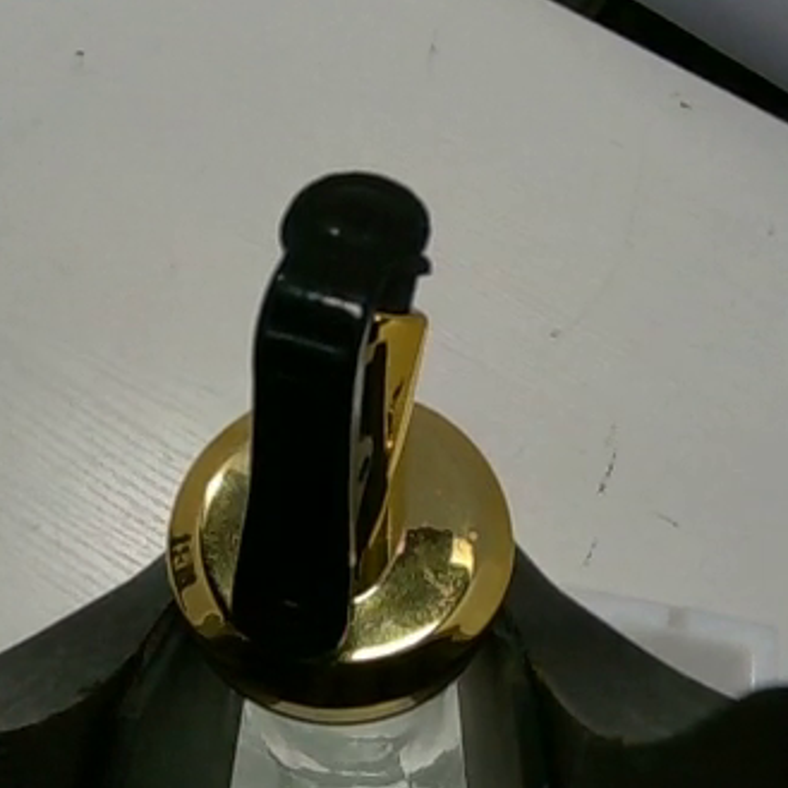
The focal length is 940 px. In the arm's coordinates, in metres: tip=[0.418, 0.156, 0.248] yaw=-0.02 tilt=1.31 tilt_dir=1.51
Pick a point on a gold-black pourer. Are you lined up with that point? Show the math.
Gold-black pourer: pixel (338, 542)
Spot straight below the gripper: (356, 523)
Error right in the image ≈ -0.006 m
Error up in the image ≈ -0.018 m
Image right, in the arm's axes = (cos(yaw), sin(yaw)) = (cos(-0.02), sin(-0.02)) = (1.000, -0.020)
Image up, in the arm's axes = (-sin(yaw), cos(yaw)) = (0.020, 1.000)
Move = error right × image right + error up × image up = -0.006 × (1.000, -0.020) + (-0.018) × (0.020, 1.000) = (-0.006, -0.018) m
Goal = tip + move = (0.418, 0.156) + (-0.006, -0.018) = (0.412, 0.138) m
Distance to move = √((-0.006)² + (-0.018)²) = 0.019 m
Lined up (within 0.02 m)? 0.019 < 0.02, so yes
